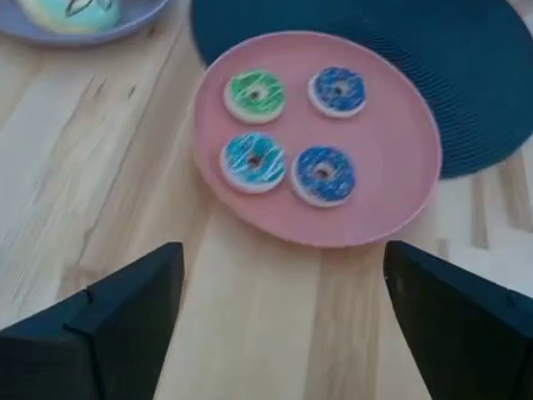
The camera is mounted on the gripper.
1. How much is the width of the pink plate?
It's about 7.6 inches across.
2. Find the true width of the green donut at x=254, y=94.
I'd put it at 1.9 inches.
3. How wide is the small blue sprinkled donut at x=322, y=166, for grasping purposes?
Roughly 1.9 inches.
